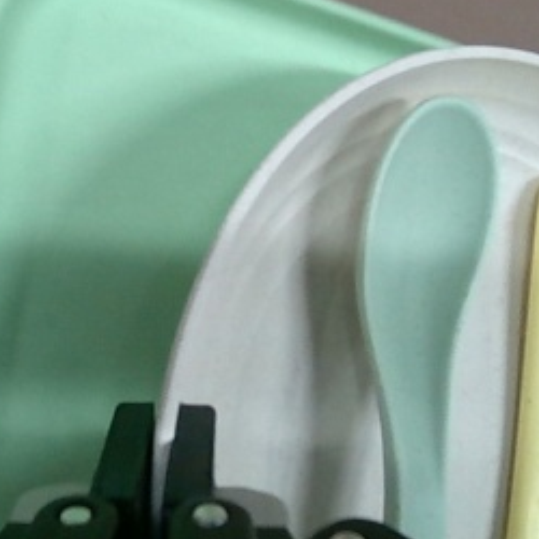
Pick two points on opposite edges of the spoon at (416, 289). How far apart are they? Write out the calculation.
Actual size ≈ 8.5 cm
Endpoints: (386, 490), (445, 100)
Size in pixels = √((445 − 386)² + (490 − 100)²) = 394 px
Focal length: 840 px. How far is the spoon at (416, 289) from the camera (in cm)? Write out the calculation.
Depth = focal length × actual size ÷ size in pixels = 840 × 8.5 ÷ 394 = 18.1 cm
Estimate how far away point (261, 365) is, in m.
0.172
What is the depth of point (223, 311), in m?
0.166
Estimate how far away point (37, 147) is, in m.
0.192
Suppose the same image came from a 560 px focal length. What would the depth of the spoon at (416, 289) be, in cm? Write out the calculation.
Depth = focal length × actual size ÷ size in pixels = 560 × 8.5 ÷ 394 = 12.1 cm
